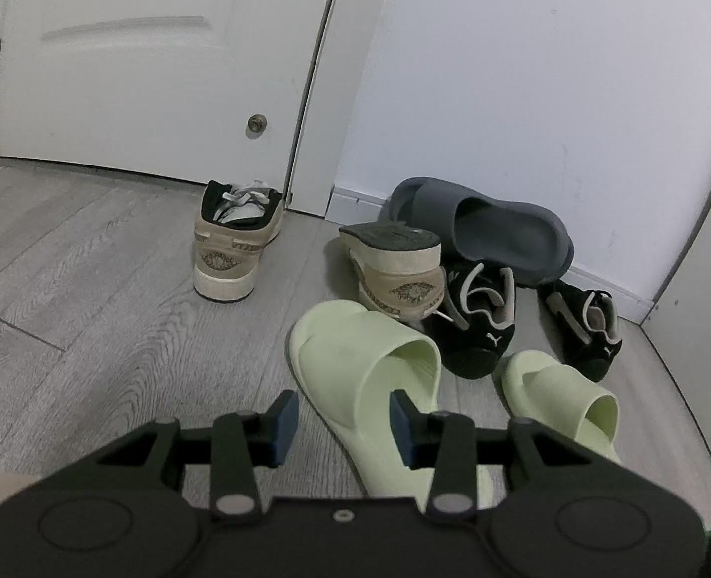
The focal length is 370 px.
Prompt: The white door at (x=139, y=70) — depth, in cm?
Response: 47.0cm.

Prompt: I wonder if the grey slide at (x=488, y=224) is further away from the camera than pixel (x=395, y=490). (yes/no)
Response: Yes.

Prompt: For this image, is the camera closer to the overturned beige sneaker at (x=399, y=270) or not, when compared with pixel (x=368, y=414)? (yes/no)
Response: No.

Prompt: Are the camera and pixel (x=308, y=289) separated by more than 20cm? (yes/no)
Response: Yes.

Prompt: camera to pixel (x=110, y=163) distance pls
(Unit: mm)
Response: 565mm.

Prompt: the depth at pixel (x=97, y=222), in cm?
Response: 45.0cm.

